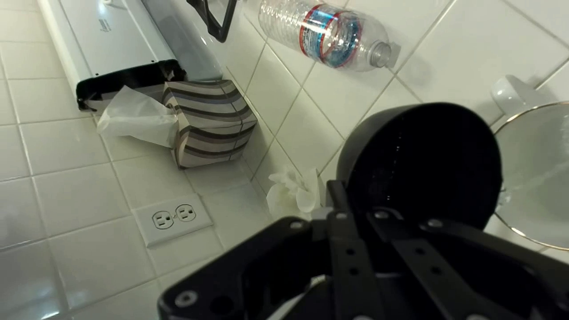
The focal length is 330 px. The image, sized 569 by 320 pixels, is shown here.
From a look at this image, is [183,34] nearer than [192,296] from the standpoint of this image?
No

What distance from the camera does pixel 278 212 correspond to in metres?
0.529

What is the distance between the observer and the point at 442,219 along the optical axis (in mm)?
122

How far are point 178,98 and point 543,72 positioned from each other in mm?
482

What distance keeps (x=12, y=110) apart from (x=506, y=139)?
69.6cm

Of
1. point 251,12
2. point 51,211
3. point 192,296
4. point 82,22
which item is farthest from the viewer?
point 82,22

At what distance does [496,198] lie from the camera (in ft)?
0.564

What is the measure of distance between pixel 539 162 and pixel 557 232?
0.046 m

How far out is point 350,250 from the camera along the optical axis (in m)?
0.099

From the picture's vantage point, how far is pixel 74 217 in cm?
47.7

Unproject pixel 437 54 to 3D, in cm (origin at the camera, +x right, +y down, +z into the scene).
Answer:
(15.6, -11.2, 33.8)

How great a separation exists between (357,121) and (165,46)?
0.396m

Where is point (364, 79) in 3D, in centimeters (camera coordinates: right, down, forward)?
(9.7, -10.4, 40.9)

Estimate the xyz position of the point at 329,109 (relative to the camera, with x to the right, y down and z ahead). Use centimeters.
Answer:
(6.0, -7.5, 46.2)

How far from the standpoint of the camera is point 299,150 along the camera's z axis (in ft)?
1.725

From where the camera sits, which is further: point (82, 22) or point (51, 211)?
point (82, 22)

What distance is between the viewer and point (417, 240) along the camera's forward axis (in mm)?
104

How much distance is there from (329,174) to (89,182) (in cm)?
37.9

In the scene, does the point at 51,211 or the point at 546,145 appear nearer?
the point at 546,145

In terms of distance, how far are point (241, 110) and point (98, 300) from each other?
357 mm

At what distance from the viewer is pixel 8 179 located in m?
0.477

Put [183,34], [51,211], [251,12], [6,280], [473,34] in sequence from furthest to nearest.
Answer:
[183,34] → [251,12] → [51,211] → [6,280] → [473,34]

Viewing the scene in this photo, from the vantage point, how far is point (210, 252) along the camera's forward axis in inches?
20.97
